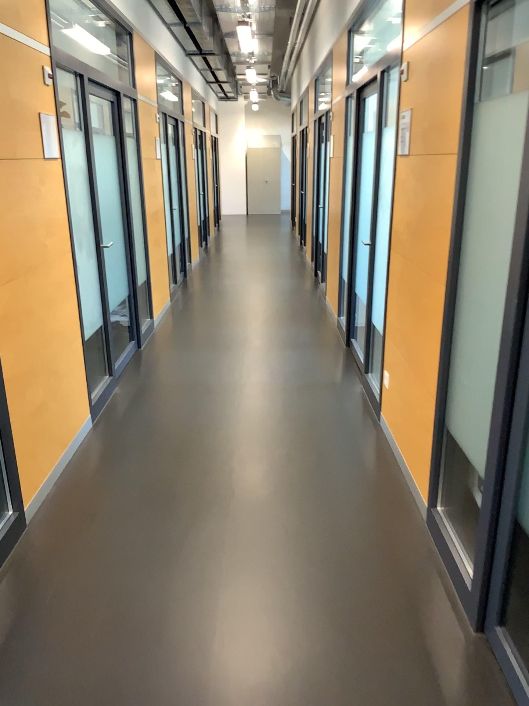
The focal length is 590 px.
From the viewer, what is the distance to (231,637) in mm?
2010

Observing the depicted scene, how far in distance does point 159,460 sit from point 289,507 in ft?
2.70

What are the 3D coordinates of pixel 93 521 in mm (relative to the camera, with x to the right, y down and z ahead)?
(-770, 797, 2658)

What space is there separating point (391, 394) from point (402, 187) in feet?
3.70

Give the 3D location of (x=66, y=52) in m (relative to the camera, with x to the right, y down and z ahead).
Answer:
(-1.04, -1.55, 3.10)

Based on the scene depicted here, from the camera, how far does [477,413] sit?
6.77ft

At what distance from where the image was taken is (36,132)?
100 inches

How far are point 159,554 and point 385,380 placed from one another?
1.61 metres

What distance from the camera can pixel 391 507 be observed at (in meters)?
2.74

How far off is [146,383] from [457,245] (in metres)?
2.69

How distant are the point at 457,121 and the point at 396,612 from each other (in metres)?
1.80

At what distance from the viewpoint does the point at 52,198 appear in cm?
284

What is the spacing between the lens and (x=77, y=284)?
330 centimetres

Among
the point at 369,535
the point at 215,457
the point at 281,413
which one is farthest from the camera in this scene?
the point at 281,413

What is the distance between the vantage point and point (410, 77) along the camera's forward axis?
2.86 meters

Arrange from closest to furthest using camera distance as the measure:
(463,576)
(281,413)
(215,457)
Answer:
(463,576) < (215,457) < (281,413)

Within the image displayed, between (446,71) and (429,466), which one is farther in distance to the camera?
(429,466)

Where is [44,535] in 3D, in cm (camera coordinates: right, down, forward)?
(-95, 83, 255)

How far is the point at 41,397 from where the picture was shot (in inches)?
109

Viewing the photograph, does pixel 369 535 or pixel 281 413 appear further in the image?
pixel 281 413

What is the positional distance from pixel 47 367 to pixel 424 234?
1.90 meters

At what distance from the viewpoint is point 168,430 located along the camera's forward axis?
11.7 ft

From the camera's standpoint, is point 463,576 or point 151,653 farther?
point 463,576
